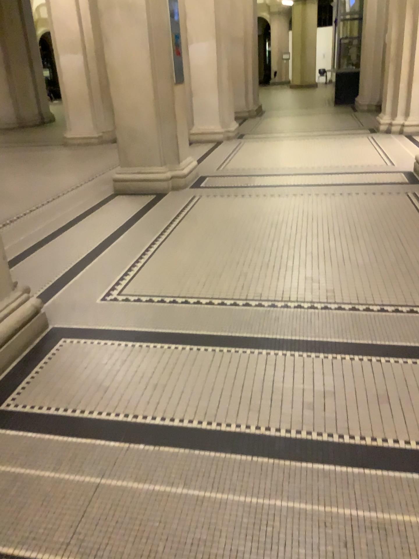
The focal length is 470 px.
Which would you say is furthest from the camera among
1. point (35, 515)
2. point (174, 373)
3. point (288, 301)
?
point (288, 301)

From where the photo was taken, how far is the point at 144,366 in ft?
7.54

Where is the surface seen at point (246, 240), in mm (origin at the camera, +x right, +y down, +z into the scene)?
(312, -272, 3838)

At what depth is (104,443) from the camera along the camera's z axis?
6.00ft

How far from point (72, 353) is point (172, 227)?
6.67 ft

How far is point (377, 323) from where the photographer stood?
2.54 metres

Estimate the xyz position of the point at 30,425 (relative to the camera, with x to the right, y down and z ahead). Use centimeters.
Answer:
(-74, 63, 195)

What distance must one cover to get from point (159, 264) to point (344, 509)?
2287 millimetres

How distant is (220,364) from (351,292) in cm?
109

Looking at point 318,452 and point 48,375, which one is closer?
point 318,452

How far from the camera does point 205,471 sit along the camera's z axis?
1.67 meters

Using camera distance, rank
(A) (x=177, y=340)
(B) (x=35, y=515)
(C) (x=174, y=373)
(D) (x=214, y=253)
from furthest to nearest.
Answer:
(D) (x=214, y=253) > (A) (x=177, y=340) > (C) (x=174, y=373) > (B) (x=35, y=515)

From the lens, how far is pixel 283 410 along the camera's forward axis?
1.94 m

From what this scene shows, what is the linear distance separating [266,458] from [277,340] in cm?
81

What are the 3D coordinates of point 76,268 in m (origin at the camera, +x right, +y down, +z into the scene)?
(-0.99, -0.04, 3.50)

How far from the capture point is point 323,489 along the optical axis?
1.58 metres

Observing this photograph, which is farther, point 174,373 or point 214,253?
point 214,253

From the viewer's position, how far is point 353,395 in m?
2.00

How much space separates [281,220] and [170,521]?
10.4 feet

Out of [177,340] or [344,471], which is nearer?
[344,471]

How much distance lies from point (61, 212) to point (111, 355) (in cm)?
296

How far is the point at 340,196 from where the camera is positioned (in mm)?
4832

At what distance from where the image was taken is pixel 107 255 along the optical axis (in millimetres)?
3713
